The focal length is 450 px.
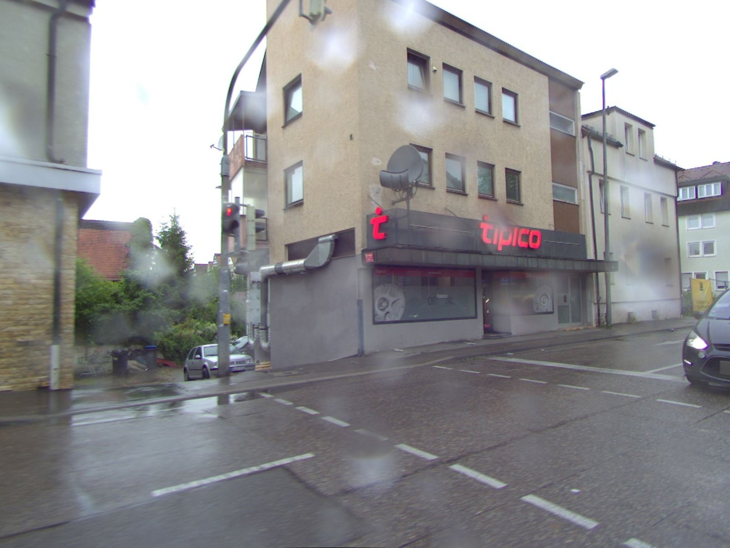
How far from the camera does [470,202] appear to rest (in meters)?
14.5

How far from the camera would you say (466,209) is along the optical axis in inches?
564

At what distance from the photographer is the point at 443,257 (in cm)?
1185

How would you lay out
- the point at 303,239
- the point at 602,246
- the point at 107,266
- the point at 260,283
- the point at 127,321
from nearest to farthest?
1. the point at 303,239
2. the point at 260,283
3. the point at 602,246
4. the point at 127,321
5. the point at 107,266

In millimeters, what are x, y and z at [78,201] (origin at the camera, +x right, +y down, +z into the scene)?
(-5502, -1336, 8322)

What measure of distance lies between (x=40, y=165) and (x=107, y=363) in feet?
53.9

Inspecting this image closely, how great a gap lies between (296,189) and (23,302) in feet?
28.0

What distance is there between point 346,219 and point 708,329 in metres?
7.90

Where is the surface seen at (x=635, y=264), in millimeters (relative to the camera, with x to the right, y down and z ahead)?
(12426, -416, 21493)

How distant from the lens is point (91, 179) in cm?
738

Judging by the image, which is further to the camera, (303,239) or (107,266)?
(107,266)

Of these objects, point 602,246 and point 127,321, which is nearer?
point 602,246

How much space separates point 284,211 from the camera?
48.2 feet

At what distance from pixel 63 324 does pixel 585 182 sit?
18.9 metres

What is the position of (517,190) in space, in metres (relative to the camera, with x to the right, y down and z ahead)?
(5.36, -2.82, 16.21)

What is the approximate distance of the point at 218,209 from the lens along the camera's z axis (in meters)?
8.07

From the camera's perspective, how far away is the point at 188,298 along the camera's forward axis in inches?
1349

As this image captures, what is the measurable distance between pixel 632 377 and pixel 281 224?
35.0 ft

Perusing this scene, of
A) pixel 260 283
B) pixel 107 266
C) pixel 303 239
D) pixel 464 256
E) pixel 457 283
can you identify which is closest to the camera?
pixel 464 256

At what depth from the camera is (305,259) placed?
13156 millimetres

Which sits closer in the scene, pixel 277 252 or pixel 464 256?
pixel 464 256

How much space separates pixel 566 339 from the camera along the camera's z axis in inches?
542

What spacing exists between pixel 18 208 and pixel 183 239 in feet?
97.1
